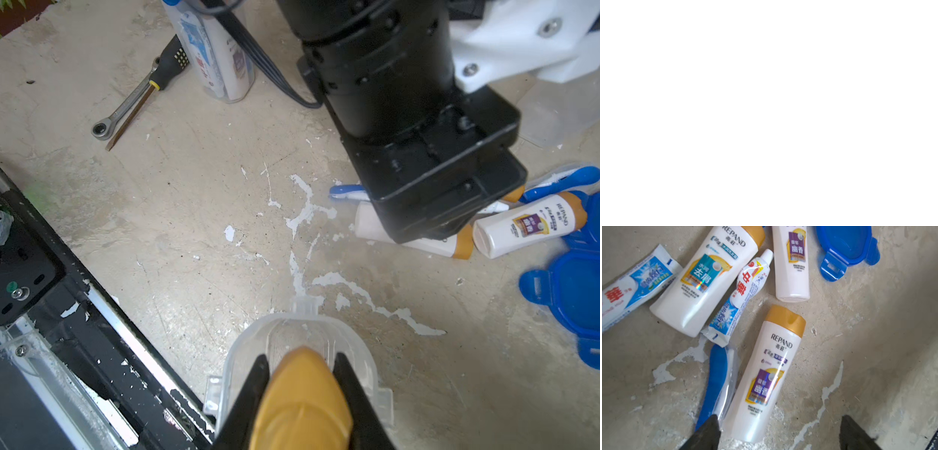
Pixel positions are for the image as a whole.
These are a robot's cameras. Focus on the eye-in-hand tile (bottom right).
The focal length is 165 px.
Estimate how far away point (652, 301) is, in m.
0.14
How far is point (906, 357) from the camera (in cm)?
24.7
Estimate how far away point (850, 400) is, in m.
0.21
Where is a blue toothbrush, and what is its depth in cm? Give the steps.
Location: (715, 382)
Edge pixels: (706, 387), (734, 392)
Size in the image = √((734 − 706)² + (392 − 387)²) = 28 px
Real size ≈ 2.5 cm
Depth = focal length × real size ÷ size in the image = 165 × 2.5 ÷ 28 = 14.7 cm
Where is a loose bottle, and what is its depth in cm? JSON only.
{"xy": [765, 375], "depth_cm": 14.9}
